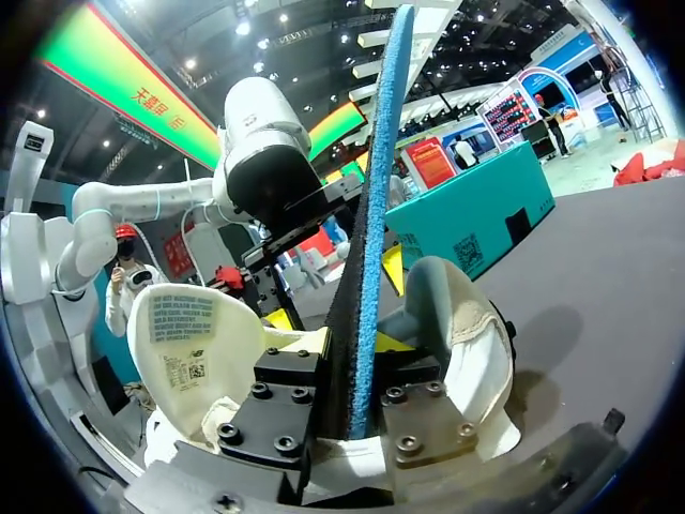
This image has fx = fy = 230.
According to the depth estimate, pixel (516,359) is 4.9 inches from the camera.
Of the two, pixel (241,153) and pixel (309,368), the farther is pixel (241,153).
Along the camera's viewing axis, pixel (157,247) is 201.1 inches out.
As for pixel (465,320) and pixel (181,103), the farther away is pixel (181,103).
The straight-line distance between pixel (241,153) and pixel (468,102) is 398.8 inches.
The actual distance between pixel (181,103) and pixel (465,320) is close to 245.0 inches.
